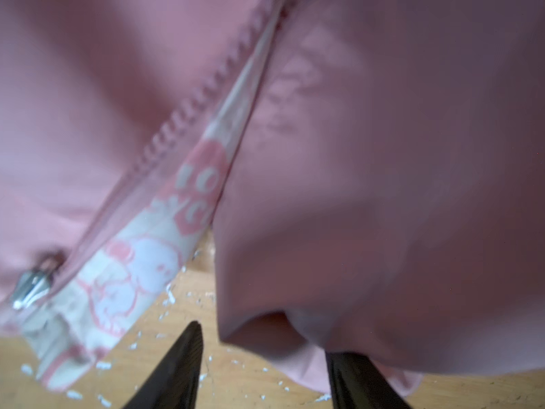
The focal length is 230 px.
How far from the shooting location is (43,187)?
73mm

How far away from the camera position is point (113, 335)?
11.1cm

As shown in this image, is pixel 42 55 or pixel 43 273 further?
pixel 43 273

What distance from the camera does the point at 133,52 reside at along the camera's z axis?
0.06m

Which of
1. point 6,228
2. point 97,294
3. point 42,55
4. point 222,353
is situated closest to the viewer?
point 42,55

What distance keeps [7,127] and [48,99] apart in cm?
1.4

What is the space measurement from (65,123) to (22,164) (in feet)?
0.07

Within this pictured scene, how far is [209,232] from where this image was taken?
10.8 cm

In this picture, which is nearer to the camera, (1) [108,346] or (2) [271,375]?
(1) [108,346]

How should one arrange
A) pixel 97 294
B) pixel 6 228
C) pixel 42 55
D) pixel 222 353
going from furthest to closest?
1. pixel 222 353
2. pixel 97 294
3. pixel 6 228
4. pixel 42 55

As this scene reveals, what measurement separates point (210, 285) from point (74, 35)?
0.10m

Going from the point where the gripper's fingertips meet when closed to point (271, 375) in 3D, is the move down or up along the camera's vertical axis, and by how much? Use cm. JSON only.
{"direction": "down", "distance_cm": 5.9}

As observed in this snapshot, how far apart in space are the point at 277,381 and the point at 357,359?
117 millimetres

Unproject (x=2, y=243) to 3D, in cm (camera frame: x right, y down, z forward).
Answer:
(-10.4, 1.4, 8.2)

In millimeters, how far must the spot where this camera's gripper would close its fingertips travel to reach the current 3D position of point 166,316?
59

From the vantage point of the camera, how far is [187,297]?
0.393 ft

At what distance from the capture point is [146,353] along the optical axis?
0.13m

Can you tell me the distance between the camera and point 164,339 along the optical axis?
0.13 m

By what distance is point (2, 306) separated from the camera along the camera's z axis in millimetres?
98

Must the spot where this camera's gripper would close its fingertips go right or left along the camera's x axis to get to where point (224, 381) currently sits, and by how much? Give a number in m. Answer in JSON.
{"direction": "left", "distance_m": 0.026}

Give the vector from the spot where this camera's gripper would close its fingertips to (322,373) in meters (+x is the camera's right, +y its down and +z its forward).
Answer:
(0.029, 0.025, 0.016)

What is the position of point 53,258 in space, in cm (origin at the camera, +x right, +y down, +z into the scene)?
(-9.2, 2.1, 9.1)

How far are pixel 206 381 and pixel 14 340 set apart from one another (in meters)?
0.10

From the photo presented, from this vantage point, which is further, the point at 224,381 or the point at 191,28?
the point at 224,381

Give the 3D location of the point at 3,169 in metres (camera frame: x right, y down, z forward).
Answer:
(-0.085, -0.010, 0.067)

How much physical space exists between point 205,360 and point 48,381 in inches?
3.08

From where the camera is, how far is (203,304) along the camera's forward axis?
0.12 m
